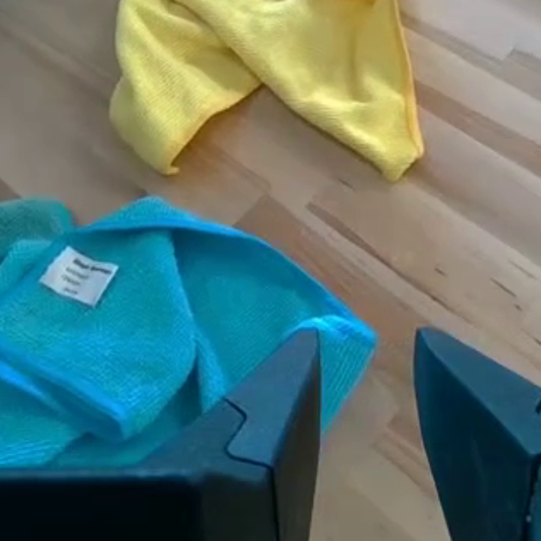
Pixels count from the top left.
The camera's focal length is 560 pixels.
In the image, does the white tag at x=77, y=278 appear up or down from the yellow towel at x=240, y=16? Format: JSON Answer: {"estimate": "down"}
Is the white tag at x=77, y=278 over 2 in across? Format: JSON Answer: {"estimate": false}
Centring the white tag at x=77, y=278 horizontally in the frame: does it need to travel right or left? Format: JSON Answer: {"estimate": "right"}
